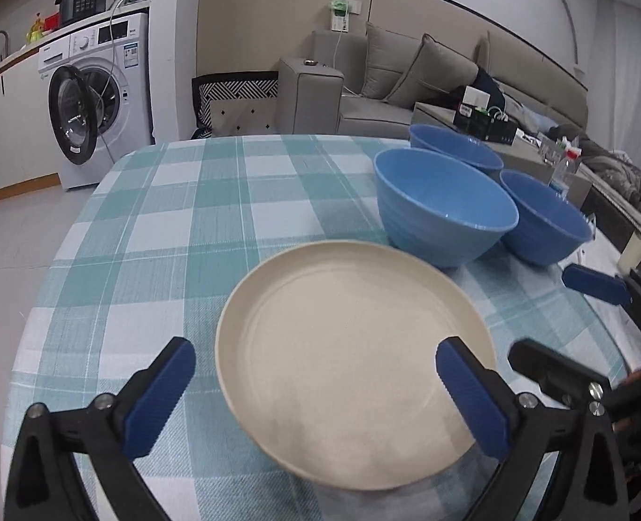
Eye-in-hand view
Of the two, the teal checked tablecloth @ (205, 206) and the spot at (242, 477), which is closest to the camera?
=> the spot at (242, 477)
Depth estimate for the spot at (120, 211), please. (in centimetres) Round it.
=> 31 cm
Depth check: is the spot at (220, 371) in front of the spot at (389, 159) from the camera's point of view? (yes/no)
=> yes
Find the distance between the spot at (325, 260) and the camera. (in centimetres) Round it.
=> 26 cm
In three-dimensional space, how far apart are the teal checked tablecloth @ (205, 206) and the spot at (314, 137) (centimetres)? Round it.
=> 31 cm
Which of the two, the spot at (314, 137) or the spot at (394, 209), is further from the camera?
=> the spot at (314, 137)
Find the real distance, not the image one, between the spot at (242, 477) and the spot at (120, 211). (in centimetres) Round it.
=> 34 cm
